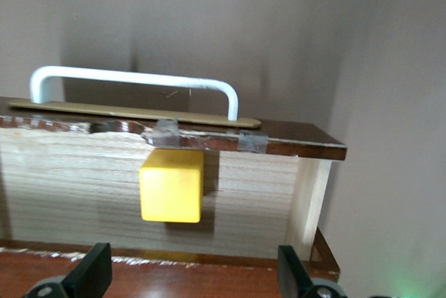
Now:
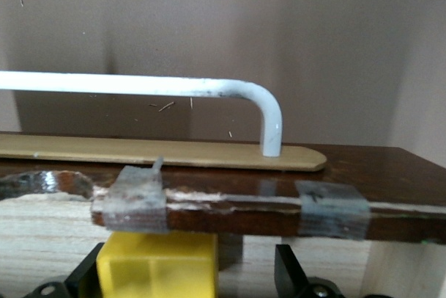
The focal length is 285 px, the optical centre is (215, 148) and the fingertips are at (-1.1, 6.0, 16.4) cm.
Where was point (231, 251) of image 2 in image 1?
[211, 182]
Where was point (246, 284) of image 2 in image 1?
[220, 205]
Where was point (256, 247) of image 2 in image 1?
[226, 181]
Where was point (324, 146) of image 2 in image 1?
[267, 120]
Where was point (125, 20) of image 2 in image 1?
[146, 32]
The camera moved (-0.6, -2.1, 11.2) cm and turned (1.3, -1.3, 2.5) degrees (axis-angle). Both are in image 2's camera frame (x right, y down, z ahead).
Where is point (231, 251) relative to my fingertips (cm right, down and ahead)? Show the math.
Same point in image 1: (211, 182)
Lens distortion: small
With the camera's turn undone = (211, 182) rotated by (-1.3, 1.3, -2.5) degrees = (219, 189)
Shift in y = 189 - 251 = -62 px
Pixels from centre = 189 - 148 = 41 px
Depth = (focal length * move down - pixels from centre * move ahead) / shift = (285 * (-2.1) - 41 * 11.2) / (-62) = (-598.5 - 459.2) / (-62) = -1057.7 / (-62) = 17.1 cm
Right of the camera = (x - centre x) * depth / focal length = (231 - 215) * 17.1 / 285 = 1.0 cm
Down from the camera = (y - centre y) * depth / focal length = (251 - 148) * 17.1 / 285 = 6.2 cm
Offset = (right, down, depth) - fingertips = (1.0, 6.2, 17.1) - (-1.1, 6.0, 16.4) = (2.1, 0.2, 0.7) cm
Would closing now pinch that exact spot? maybe
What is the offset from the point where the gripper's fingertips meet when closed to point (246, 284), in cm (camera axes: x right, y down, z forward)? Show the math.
Same point in image 1: (220, 205)
Lens distortion: small
With the camera's turn undone = (220, 205) rotated by (-1.3, 1.3, -2.5) degrees = (229, 211)
Shift in y = 211 - 284 = -73 px
Pixels from centre = 211 - 148 = 63 px
Depth = (focal length * move down - pixels from centre * move ahead) / shift = (285 * (-2.1) - 63 * 11.2) / (-73) = (-598.5 - 705.6) / (-73) = -1304.1 / (-73) = 17.9 cm
Right of the camera = (x - centre x) * depth / focal length = (246 - 215) * 17.9 / 285 = 1.9 cm
Down from the camera = (y - centre y) * depth / focal length = (284 - 148) * 17.9 / 285 = 8.5 cm
Offset = (right, down, depth) - fingertips = (1.9, 8.5, 17.9) - (-1.1, 6.0, 16.4) = (3.0, 2.5, 1.5) cm
Would closing now pinch that exact spot? no
